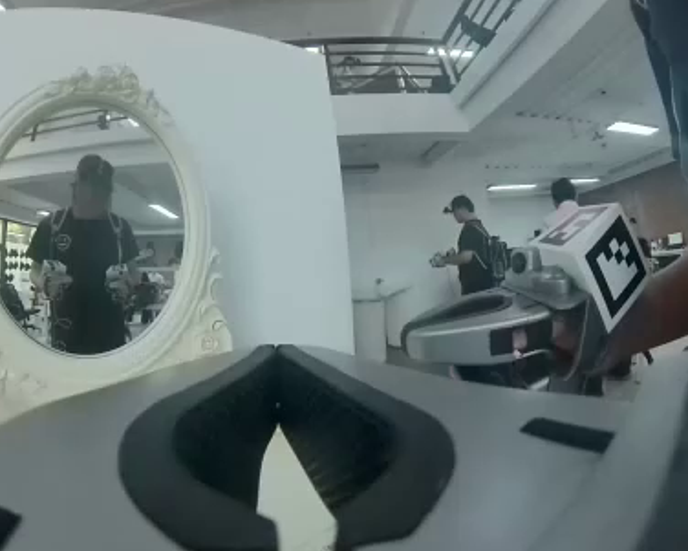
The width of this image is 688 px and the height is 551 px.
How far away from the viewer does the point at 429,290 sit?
164.39 inches

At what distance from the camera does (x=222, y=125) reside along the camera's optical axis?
2.835ft

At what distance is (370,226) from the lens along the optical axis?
3961 millimetres

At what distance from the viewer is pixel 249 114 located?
896 millimetres

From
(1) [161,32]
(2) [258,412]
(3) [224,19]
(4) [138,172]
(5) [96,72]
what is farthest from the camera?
(3) [224,19]

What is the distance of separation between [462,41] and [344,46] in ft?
5.07

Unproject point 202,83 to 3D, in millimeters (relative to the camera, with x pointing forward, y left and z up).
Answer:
(830, 538, 768)

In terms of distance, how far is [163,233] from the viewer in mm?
583

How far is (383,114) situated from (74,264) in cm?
299.3

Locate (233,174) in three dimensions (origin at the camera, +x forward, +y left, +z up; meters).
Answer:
(0.886, 0.388, 0.358)

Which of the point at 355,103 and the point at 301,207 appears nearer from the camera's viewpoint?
the point at 301,207

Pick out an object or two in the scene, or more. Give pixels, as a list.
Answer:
- oval mirror (90, 237)

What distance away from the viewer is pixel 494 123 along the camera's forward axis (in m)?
2.86

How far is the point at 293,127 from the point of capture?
953 millimetres

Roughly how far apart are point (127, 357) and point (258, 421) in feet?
1.83

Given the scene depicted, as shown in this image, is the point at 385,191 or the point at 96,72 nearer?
the point at 96,72

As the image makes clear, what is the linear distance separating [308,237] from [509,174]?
4.95 meters

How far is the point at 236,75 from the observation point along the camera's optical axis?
0.88 meters
